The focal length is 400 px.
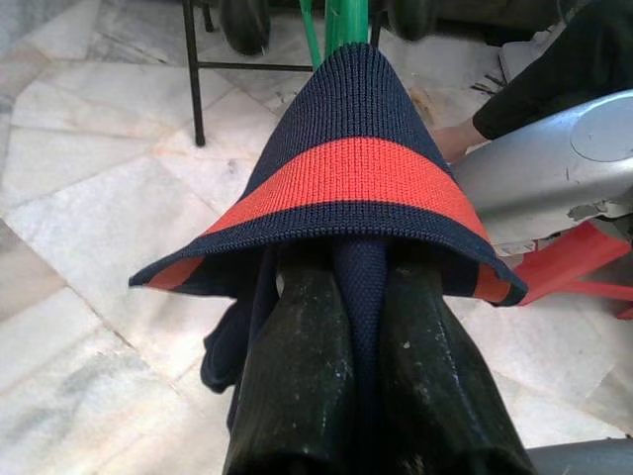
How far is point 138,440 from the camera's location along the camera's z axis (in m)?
0.667

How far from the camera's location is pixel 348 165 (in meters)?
0.079

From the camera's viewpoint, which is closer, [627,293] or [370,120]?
[370,120]

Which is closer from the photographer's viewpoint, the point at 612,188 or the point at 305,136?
the point at 305,136

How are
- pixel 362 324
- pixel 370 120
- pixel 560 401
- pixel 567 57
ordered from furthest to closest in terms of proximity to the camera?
pixel 560 401, pixel 567 57, pixel 370 120, pixel 362 324

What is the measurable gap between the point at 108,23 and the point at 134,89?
0.860ft

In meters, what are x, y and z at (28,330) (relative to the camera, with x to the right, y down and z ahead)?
(-0.533, 0.167, 0.726)

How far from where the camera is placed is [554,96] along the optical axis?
578 mm

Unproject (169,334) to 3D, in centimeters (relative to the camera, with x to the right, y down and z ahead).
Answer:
(-28.0, 18.2, 75.3)

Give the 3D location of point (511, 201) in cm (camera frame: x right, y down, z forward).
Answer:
(14.4, -2.8, 28.9)

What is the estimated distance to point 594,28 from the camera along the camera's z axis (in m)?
0.508

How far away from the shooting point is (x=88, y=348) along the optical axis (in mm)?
723

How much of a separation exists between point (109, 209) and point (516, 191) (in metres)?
0.827

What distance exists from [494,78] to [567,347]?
81.0 centimetres

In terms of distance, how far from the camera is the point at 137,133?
3.130 ft

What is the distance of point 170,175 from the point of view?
916 mm

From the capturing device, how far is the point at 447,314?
65mm

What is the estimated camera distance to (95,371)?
70.7 cm

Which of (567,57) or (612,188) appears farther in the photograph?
(567,57)

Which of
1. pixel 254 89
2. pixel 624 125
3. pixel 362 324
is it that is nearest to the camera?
pixel 362 324

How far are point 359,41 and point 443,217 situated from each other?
0.077 m

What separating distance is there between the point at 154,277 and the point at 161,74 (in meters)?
1.106

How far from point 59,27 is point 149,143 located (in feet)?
1.550
